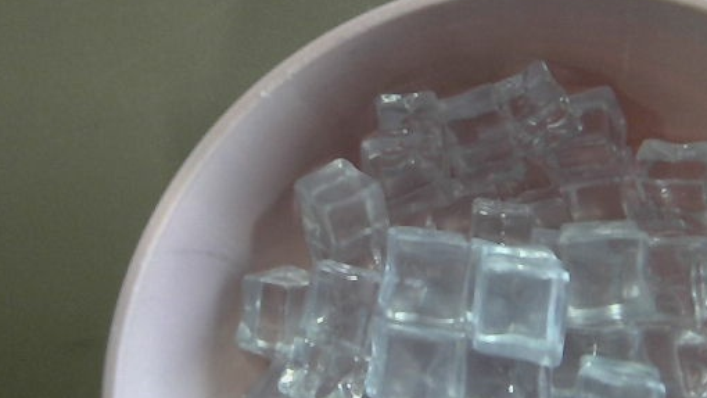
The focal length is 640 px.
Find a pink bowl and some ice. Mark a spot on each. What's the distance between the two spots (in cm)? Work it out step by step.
Pink bowl: at (697, 68), depth ≈ 16.0 cm
Ice: at (519, 304), depth ≈ 16.4 cm
Difference across the image ≈ 7.4 cm
Depth difference = 16.4 − 16.0 = 0.4 cm
Distance = √(difference across the image² + depth difference²) = √(7.4² + 0.4²) = 7.4 cm
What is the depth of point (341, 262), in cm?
19.0
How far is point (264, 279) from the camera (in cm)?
19.2
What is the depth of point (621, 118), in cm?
19.3
